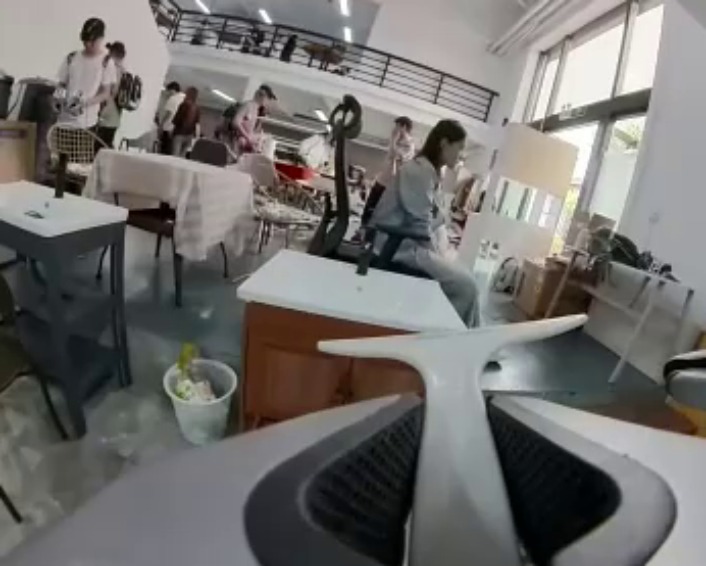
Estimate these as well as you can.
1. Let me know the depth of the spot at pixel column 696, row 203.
Around 1.37 m
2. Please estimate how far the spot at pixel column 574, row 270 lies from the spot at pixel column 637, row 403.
Around 1.39 m
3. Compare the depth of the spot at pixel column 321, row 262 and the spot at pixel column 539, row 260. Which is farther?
The spot at pixel column 539, row 260
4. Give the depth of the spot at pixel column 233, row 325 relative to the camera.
Around 1.55 m
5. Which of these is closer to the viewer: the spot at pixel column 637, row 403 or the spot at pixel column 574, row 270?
The spot at pixel column 637, row 403
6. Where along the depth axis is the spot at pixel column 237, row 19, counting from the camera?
Around 5.50 m
